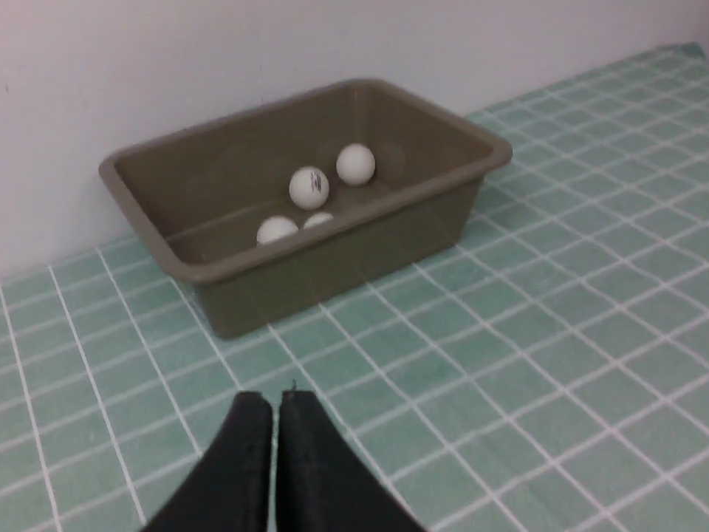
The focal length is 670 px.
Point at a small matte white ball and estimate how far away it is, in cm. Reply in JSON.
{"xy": [357, 159], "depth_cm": 66.9}
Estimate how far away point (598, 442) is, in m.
0.419
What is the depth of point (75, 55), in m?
0.564
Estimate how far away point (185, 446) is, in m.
0.450
